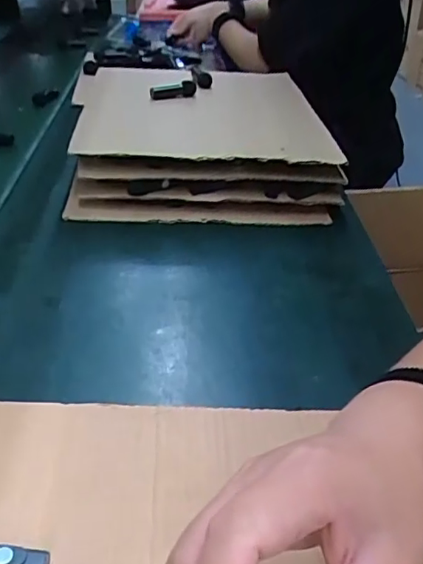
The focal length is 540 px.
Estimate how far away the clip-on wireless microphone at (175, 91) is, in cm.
72.6
